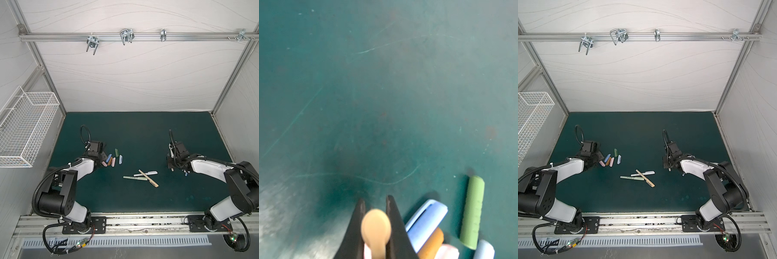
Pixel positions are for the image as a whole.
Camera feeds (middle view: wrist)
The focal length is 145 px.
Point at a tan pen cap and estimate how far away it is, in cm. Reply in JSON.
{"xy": [375, 229], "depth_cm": 7.1}
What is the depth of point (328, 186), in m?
0.113
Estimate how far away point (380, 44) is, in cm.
14.2
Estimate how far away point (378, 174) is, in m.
0.125
